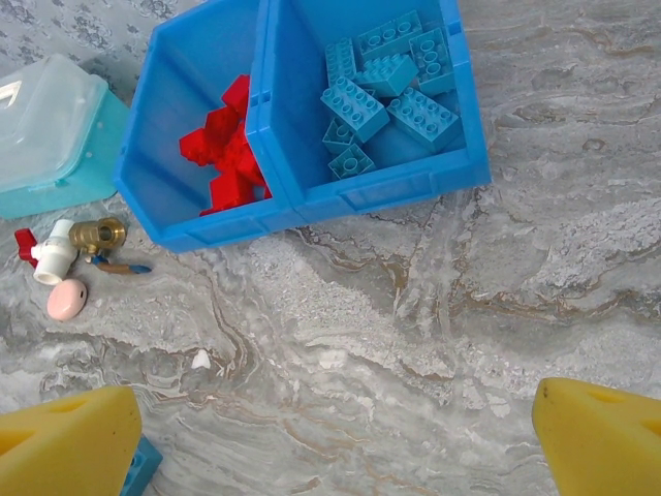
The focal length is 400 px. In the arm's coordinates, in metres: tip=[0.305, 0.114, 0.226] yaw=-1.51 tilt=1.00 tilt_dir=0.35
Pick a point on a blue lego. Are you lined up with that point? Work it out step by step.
Blue lego: pixel (420, 118)
Spot straight below the gripper: (468, 440)
Offset right in the image ≈ 0.008 m, ignoring height (the point only appears left of the landing spot because of the viewpoint)
Offset up in the image ≈ 0.253 m
Image right, in the arm's axes = (cos(yaw), sin(yaw)) = (cos(-1.51), sin(-1.51)) = (0.061, -0.998)
Image up, in the arm's axes = (-sin(yaw), cos(yaw)) = (0.998, 0.061)
Move = offset right * image right + offset up * image up = 0.008 * (0.061, -0.998) + 0.253 * (0.998, 0.061) = (0.253, 0.007) m
New position = tip + move = (0.305, 0.114) + (0.253, 0.007) = (0.558, 0.121) m
Distance to move = sqrt(0.253^2 + 0.007^2) = 0.253 m
Lined up (within 0.02 m)? 0.253 >= 0.02, so no
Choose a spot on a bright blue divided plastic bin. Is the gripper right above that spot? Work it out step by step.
Bright blue divided plastic bin: pixel (287, 123)
Spot straight below the gripper: (468, 440)
Offset right in the image ≈ -0.085 m
Offset up in the image ≈ 0.228 m
Image right, in the arm's axes = (cos(yaw), sin(yaw)) = (cos(-1.51), sin(-1.51)) = (0.061, -0.998)
Image up, in the arm's axes = (-sin(yaw), cos(yaw)) = (0.998, 0.061)
Move = offset right * image right + offset up * image up = -0.085 * (0.061, -0.998) + 0.228 * (0.998, 0.061) = (0.222, 0.099) m
New position = tip + move = (0.305, 0.114) + (0.222, 0.099) = (0.527, 0.213) m
Distance to move = sqrt(0.222^2 + 0.099^2) = 0.243 m
Lined up (within 0.02 m)? 0.243 >= 0.02, so no
